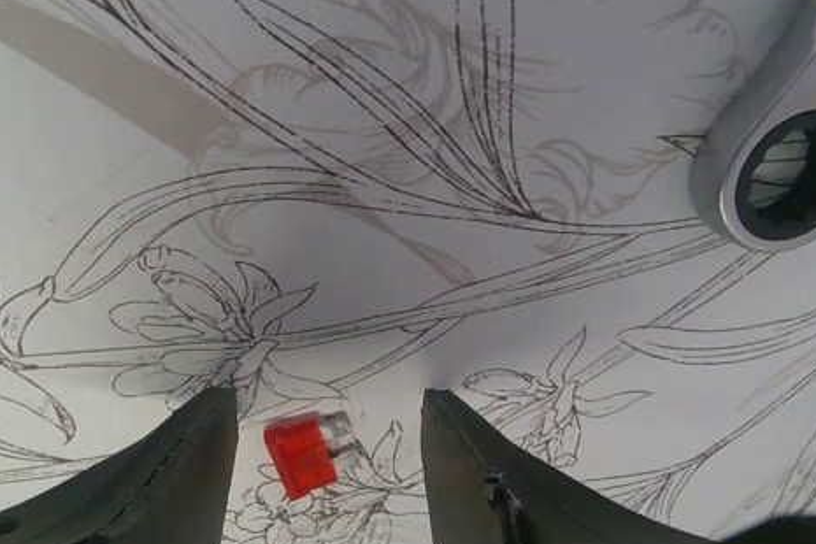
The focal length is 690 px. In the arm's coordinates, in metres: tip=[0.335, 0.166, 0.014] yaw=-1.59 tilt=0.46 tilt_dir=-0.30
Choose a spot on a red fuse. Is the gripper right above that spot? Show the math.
Red fuse: pixel (304, 444)
Going straight down, the gripper lands at: (310, 391)
Gap right in the image ≈ -0.002 m
Gap up in the image ≈ -0.013 m
Image right, in the arm's axes = (cos(yaw), sin(yaw)) = (cos(-1.59), sin(-1.59)) = (-0.019, -1.000)
Image up, in the arm's axes = (-sin(yaw), cos(yaw)) = (1.000, -0.019)
Move = gap right × image right + gap up × image up = -0.002 × (-0.019, -1.000) + (-0.013) × (1.000, -0.019) = (-0.013, 0.002) m
Goal = tip + move = (0.335, 0.166) + (-0.013, 0.002) = (0.322, 0.168) m
Length of the move = √((-0.013)² + 0.002²) = 0.013 m
Lined up (within 0.02 m)? 0.013 < 0.02, so yes
